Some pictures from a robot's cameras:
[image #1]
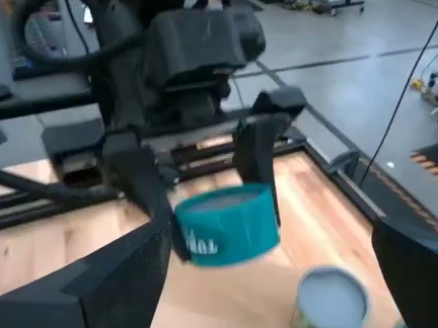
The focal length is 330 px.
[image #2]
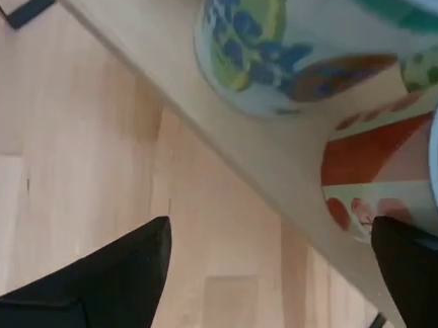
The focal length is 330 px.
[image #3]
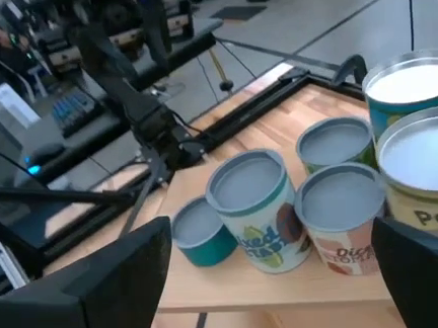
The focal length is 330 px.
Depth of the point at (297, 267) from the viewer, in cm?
approx. 26.8 cm
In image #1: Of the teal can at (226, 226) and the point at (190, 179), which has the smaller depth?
the teal can at (226, 226)
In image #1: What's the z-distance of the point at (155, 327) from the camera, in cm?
approx. 32.4 cm
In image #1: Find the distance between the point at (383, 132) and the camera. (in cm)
approx. 234.9 cm
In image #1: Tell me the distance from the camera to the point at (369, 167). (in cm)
approx. 196.6 cm
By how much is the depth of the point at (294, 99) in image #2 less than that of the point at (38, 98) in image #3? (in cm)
410.7 cm
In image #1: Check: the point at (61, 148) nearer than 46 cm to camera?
yes
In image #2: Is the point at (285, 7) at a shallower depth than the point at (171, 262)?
yes
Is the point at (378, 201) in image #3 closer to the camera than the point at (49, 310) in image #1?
no
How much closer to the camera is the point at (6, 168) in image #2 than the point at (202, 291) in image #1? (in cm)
10.8 cm
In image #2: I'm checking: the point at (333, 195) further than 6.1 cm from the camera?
yes
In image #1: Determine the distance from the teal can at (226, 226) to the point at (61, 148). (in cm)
approx. 10.4 cm
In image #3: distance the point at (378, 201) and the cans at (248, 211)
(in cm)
approx. 8.8 cm
